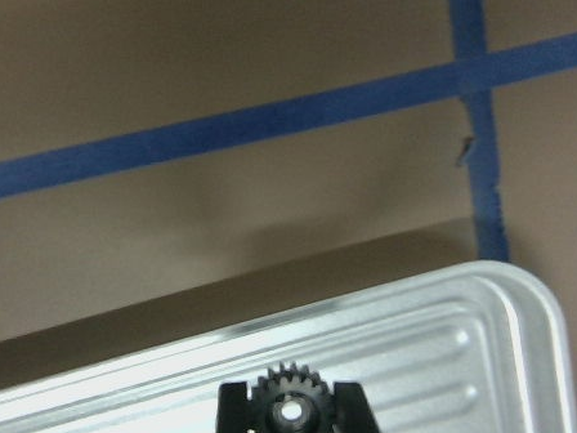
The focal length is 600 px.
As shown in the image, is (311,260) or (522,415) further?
(522,415)

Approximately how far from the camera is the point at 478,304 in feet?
0.638

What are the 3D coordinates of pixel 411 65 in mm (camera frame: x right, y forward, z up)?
(36, 177, 44)

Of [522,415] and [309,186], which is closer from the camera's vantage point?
[309,186]

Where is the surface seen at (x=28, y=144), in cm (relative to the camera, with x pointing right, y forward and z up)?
(-7.3, 16.4, 2.0)

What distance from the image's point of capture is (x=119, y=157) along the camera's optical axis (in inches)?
6.66

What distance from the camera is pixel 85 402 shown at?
181 mm

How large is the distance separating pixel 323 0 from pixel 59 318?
0.396 ft

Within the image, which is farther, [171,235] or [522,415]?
[522,415]

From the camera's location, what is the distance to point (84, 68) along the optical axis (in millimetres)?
163

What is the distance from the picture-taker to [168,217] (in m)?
0.175

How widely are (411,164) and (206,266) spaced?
0.069m

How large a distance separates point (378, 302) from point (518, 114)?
71mm

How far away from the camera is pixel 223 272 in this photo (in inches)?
7.11

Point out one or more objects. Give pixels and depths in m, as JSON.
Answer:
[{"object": "ribbed metal tray", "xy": [89, 425], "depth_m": 0.183}]

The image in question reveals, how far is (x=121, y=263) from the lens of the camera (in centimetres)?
17.5

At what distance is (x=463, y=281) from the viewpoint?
192 millimetres

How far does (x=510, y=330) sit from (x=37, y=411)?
0.492ft
